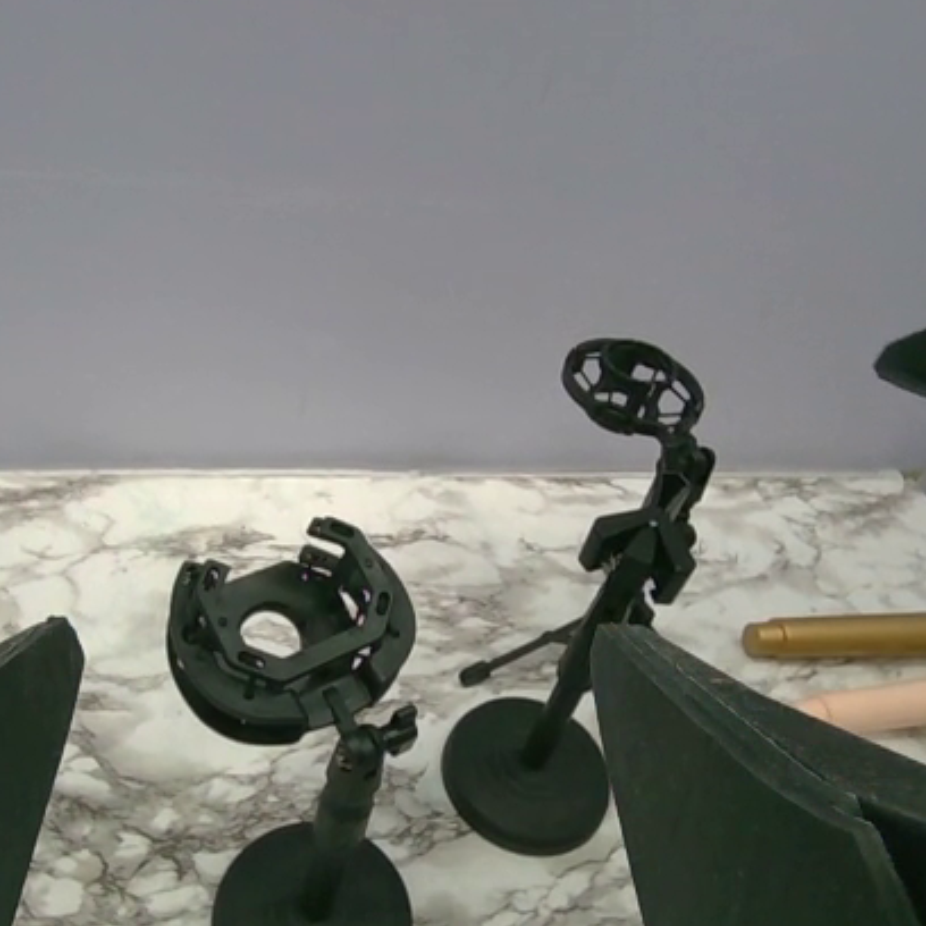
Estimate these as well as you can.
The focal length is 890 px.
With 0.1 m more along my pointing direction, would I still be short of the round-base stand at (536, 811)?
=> Yes
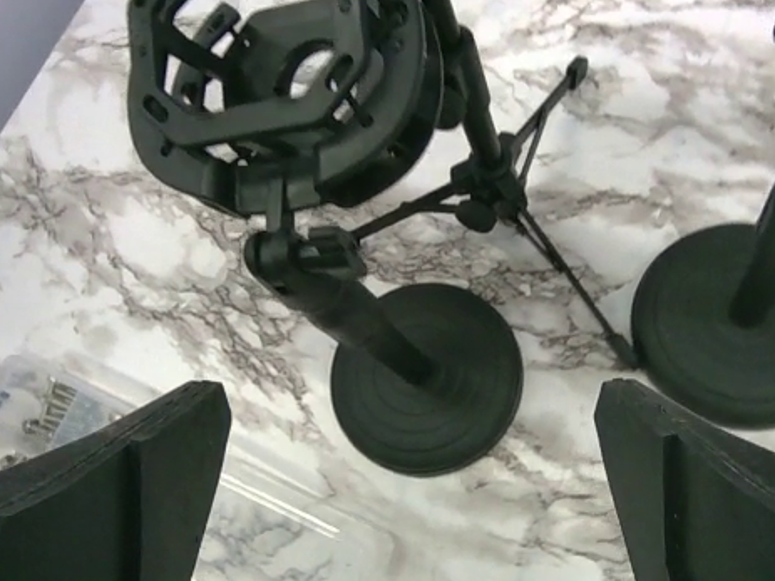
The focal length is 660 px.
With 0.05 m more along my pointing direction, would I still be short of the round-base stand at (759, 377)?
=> Yes
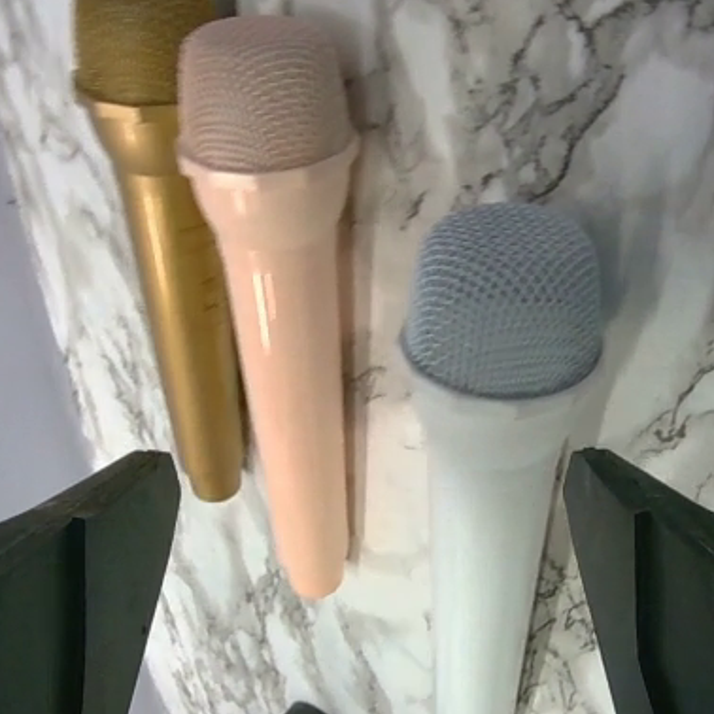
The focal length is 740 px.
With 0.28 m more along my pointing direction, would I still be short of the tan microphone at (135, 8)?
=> No
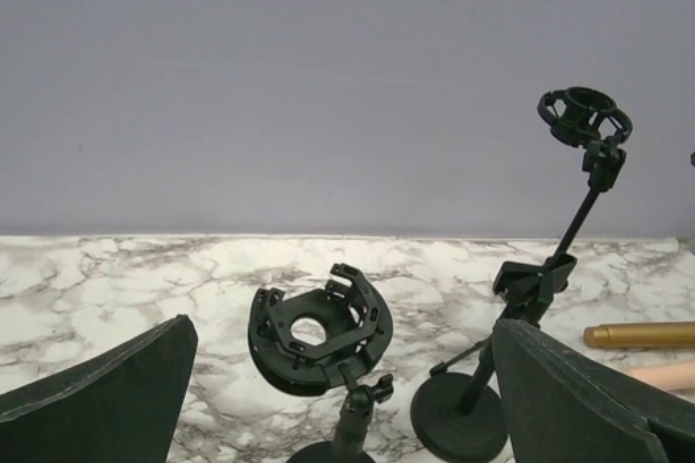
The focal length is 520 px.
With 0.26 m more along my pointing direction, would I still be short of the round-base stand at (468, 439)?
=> No
